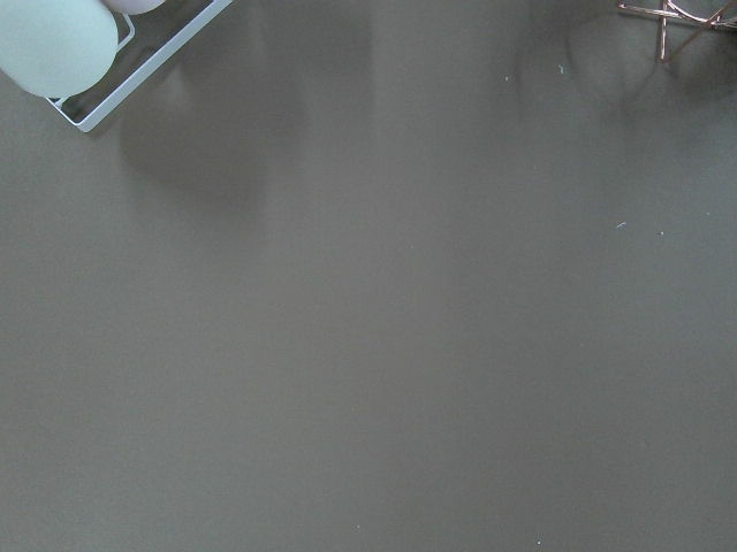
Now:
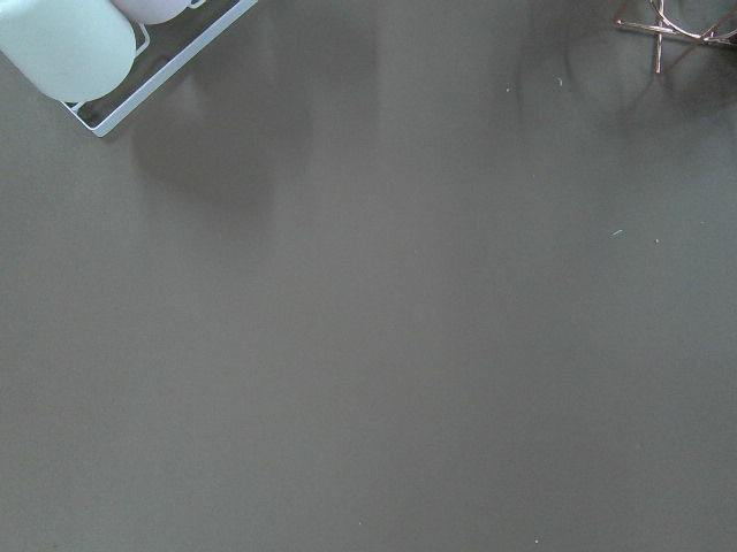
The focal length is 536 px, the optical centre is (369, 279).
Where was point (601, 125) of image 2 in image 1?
[604, 114]
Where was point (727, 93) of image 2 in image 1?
[732, 79]
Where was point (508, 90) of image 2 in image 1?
[508, 78]
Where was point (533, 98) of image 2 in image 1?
[534, 86]
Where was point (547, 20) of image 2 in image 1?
[548, 5]
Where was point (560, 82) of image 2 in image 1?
[561, 69]
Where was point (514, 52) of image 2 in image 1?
[514, 39]
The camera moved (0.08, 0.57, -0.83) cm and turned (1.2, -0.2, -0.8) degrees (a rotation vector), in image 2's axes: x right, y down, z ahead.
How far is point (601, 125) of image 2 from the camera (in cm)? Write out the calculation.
Same point in image 1: (604, 114)
Lens distortion: small
Without the rotation = (604, 114) rotated by (-1.2, 0.2, 0.8) degrees = (607, 129)
Parallax in x = 607 - 601 = 6 px, too small to triangulate
Depth ~ 42.4 cm
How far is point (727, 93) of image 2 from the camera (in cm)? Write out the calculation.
Same point in image 1: (732, 79)
Lens distortion: small
Without the rotation = (732, 79) rotated by (-1.2, 0.2, 0.8) degrees = (735, 96)
Parallax in x = 735 - 727 = 8 px, too small to triangulate
Depth ~ 43.5 cm
